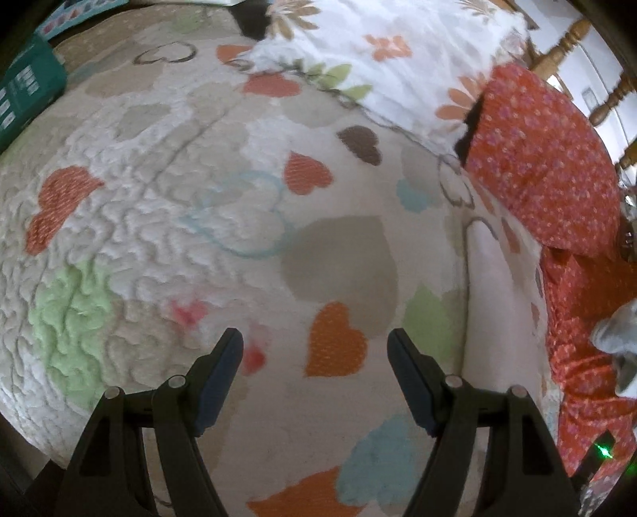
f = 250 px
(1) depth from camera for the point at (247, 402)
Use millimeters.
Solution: 139 millimeters.
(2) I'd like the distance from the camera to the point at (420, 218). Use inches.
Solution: 11.4 inches.
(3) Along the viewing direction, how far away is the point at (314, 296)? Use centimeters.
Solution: 19.3 centimeters.
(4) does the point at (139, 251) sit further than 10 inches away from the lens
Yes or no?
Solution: No.
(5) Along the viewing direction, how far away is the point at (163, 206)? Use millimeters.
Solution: 167 millimeters.
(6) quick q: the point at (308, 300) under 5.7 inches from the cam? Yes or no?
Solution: No.
